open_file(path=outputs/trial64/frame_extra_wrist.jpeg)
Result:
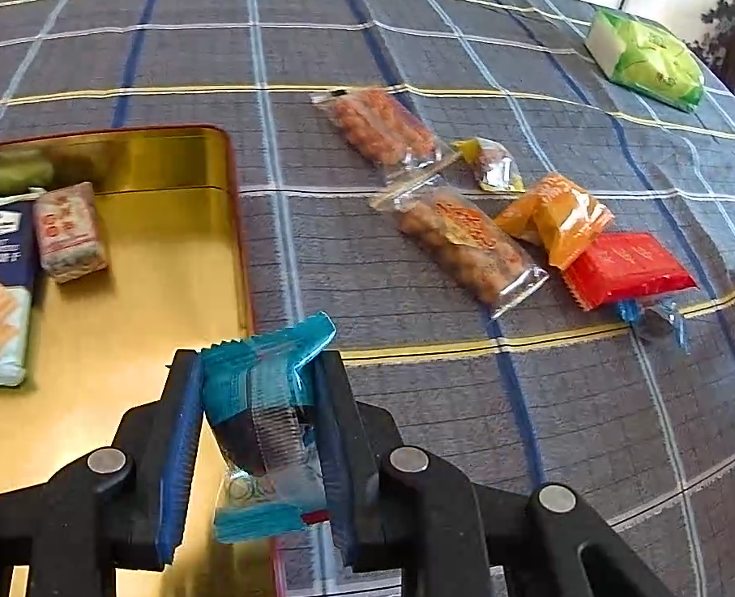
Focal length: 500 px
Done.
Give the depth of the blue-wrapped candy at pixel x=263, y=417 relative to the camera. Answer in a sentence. That's 108 mm.
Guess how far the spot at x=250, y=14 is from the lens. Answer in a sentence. The depth is 411 mm.
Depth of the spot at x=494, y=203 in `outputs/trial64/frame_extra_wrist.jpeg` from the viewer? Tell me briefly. 323 mm from the camera.
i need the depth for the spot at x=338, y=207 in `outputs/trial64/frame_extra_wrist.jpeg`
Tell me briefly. Close to 292 mm.
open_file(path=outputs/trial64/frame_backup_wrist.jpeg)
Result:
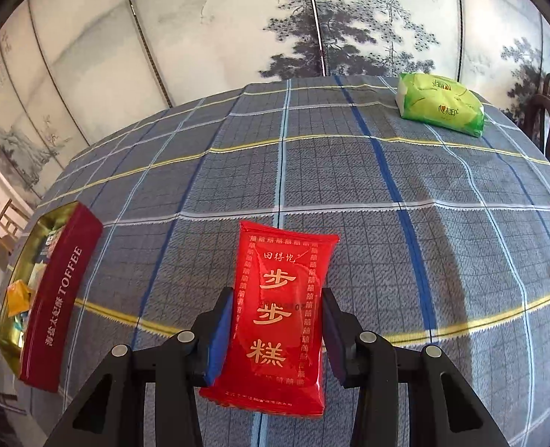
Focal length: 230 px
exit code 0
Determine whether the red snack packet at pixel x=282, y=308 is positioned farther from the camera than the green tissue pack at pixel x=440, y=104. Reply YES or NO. NO.
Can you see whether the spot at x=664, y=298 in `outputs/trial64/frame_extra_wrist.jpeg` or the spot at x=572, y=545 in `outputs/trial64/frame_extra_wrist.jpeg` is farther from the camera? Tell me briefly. The spot at x=664, y=298 in `outputs/trial64/frame_extra_wrist.jpeg`.
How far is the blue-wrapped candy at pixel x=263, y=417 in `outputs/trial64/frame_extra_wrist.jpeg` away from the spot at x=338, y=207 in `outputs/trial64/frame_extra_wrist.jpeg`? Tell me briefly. Just about 201 mm.
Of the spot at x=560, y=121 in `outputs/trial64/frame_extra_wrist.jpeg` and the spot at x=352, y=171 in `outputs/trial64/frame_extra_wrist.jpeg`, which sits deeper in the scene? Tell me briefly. Probably the spot at x=560, y=121 in `outputs/trial64/frame_extra_wrist.jpeg`.
